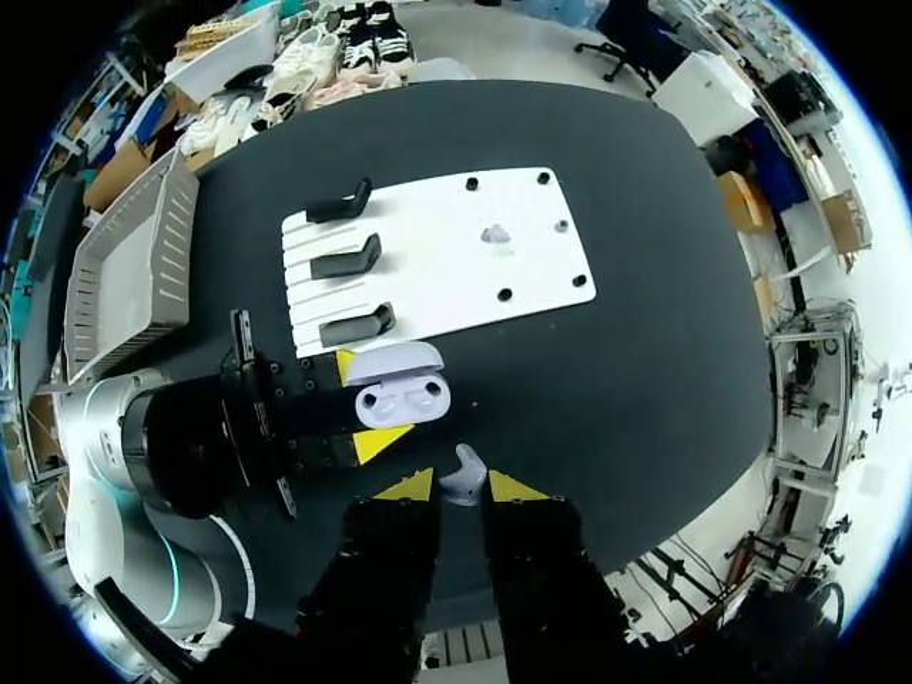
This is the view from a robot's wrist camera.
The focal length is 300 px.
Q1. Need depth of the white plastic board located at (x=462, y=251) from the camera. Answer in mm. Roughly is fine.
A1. 269 mm

